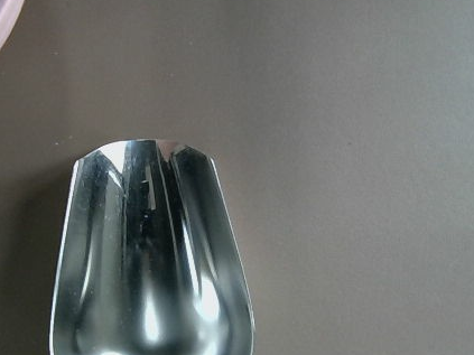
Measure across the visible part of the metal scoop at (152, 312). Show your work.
True size ≈ 9.7 cm
Opposite edges: (53, 312), (251, 312)
Apparent size = 251 - 53 = 198 px
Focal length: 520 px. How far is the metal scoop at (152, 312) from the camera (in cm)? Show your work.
Distance = focal length × true size / apparent size = 520 × 9.7 / 198 = 25.5 cm
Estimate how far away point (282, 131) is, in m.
0.29
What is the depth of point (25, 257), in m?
0.28
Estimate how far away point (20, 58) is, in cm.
27.5
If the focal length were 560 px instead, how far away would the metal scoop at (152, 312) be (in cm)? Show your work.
Distance = focal length × true size / apparent size = 560 × 9.7 / 198 = 27.4 cm
